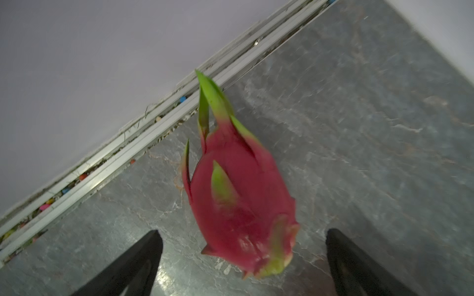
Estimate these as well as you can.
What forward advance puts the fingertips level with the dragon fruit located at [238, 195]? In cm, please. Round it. About 3 centimetres.
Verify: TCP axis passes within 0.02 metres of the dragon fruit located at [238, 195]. Yes
